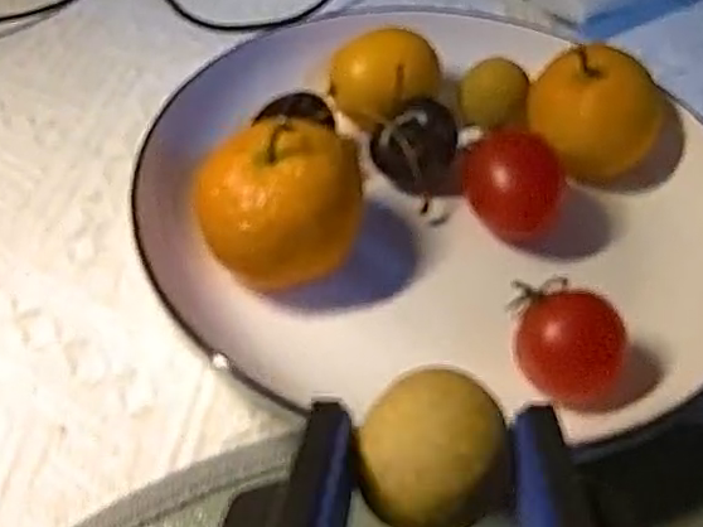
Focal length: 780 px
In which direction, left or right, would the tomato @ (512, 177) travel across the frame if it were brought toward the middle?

left

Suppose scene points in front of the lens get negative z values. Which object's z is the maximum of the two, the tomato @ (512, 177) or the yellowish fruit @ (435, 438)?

the yellowish fruit

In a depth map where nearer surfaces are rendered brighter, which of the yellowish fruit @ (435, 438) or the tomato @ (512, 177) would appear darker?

the tomato

